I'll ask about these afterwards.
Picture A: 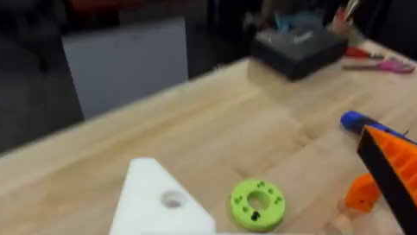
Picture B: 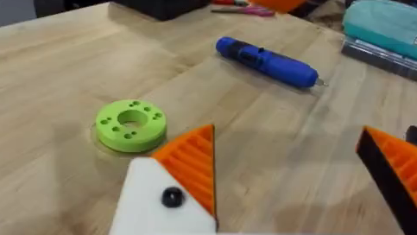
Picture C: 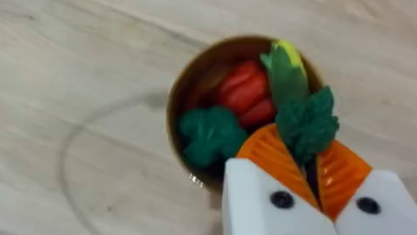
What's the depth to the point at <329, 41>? 0.36 m
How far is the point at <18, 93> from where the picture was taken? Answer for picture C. 0.36 m
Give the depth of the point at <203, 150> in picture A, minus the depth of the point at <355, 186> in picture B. 0.20 m
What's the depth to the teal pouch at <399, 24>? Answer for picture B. 0.73 m
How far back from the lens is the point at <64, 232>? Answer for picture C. 0.35 m
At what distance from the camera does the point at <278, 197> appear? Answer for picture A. 0.50 m
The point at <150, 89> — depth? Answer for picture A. 1.79 m
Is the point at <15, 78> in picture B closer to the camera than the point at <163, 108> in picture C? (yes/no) No
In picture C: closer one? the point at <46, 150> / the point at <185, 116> The point at <185, 116>
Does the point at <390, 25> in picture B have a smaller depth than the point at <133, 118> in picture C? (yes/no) No
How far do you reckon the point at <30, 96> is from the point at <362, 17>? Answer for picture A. 2.07 m
